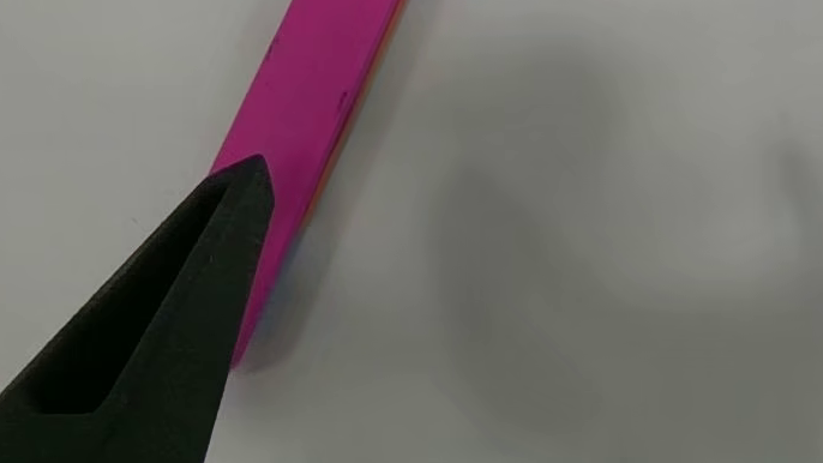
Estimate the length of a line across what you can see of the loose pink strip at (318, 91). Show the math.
True size ≈ 2.2 cm
Opposite edges: (261, 65), (357, 109)
Apparent size = √((357 − 261)² + (109 − 65)²) = 106 px
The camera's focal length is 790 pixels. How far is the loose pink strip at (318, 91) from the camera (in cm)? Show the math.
Distance = focal length × true size ÷ apparent size = 790 × 2.2 ÷ 106 = 16.4 cm
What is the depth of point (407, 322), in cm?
16.3
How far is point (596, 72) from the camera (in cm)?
18.2
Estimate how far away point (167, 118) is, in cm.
17.2
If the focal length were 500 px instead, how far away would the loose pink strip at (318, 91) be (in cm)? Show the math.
Distance = focal length × true size ÷ apparent size = 500 × 2.2 ÷ 106 = 10.4 cm
